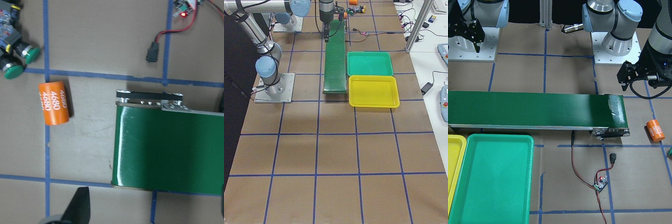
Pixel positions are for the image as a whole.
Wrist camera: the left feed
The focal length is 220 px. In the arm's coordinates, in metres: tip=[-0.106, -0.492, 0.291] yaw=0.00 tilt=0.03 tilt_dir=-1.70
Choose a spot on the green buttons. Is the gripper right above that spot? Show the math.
Green buttons: at (13, 72)
Where the gripper would land: (145, 126)
Offset right in the picture ≈ -0.254 m
Offset up in the picture ≈ 0.103 m
Picture right, in the arm's axes = (cos(yaw), sin(yaw)) = (cos(0.00), sin(0.00)) = (1.000, 0.000)
Picture up, in the arm's axes = (-sin(yaw), cos(yaw)) = (0.000, 1.000)
Move = offset right × picture right + offset up × picture up = -0.254 × (1.000, 0.000) + 0.103 × (0.000, 1.000) = (-0.254, 0.103) m
Target = tip + move = (-0.106, -0.492) + (-0.254, 0.103) = (-0.360, -0.389) m
Distance to move = √((-0.254)² + 0.103²) = 0.274 m
Lined up (within 0.02 m)? 0.274 ≥ 0.02, so no
